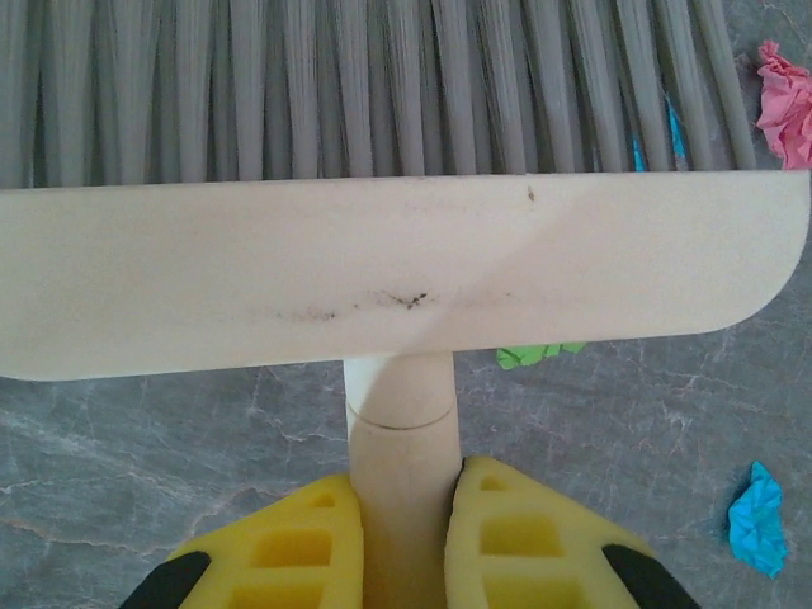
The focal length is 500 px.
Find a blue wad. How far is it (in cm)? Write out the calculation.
Location: (758, 520)
Edges: (751, 472), (760, 572)
Size in pixels = sqrt((760 - 751)**2 + (572 - 472)**2) = 100 px
Physical size ~ 7.5 cm
Distance = focal length * physical size / size in pixels = 500 * 7.5 / 100 = 37.5 cm
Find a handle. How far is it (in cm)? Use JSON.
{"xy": [405, 444], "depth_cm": 8.2}
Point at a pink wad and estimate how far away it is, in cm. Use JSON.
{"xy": [787, 102], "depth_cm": 31.5}
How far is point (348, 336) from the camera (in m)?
0.077
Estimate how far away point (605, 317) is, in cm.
8.4
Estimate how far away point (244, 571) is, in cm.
6.4
